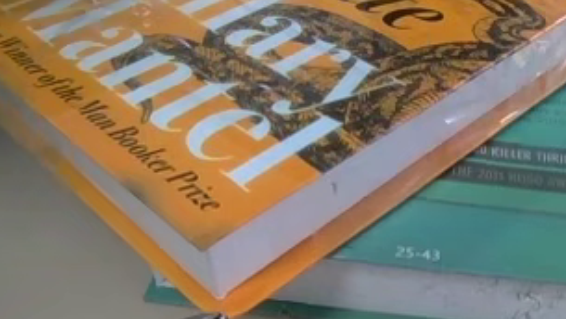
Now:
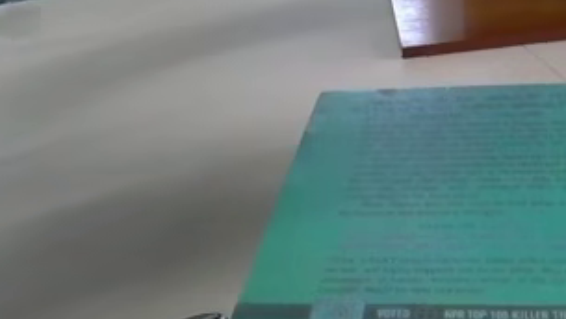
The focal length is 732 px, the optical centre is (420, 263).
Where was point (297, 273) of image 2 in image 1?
hidden
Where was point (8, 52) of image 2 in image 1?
out of view
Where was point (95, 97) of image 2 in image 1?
out of view
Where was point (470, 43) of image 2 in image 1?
out of view
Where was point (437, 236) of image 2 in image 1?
hidden
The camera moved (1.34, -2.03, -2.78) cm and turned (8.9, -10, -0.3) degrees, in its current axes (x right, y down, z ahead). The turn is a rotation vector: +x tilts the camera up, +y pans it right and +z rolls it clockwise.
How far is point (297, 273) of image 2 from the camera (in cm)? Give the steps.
Match in image 1: hidden, so can't triangulate
Depth by eye ≈ 28.9 cm
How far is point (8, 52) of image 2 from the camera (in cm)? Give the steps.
Match in image 1: out of view, so can't triangulate
Depth by eye ≈ 58.6 cm
